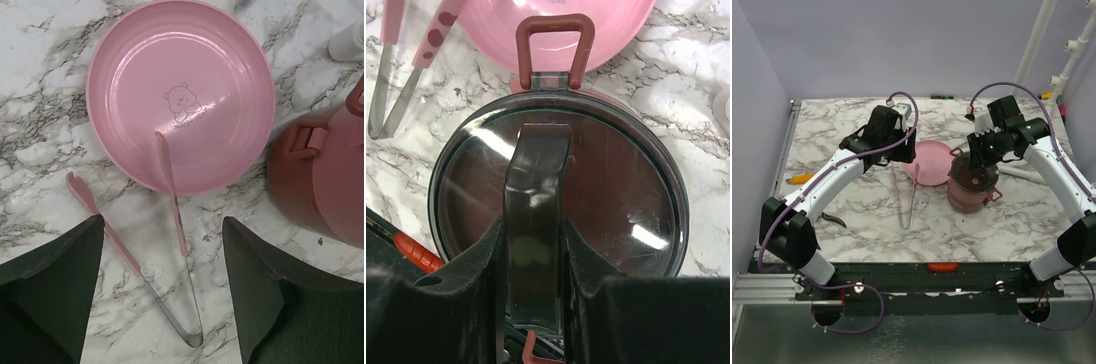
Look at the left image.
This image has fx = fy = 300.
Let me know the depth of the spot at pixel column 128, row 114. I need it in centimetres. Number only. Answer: 31.5
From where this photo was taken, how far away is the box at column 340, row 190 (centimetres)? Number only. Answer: 22.7
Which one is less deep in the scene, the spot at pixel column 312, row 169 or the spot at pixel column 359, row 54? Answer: spot at pixel column 312, row 169
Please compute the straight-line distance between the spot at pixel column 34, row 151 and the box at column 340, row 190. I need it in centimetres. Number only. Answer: 28.4
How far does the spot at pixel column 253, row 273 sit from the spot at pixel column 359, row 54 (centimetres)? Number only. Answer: 35.5
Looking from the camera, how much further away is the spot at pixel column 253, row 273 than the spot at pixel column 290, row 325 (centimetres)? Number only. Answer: 2.9
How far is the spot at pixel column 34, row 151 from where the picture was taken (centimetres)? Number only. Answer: 30.0
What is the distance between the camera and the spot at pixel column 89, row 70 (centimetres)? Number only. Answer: 28.2
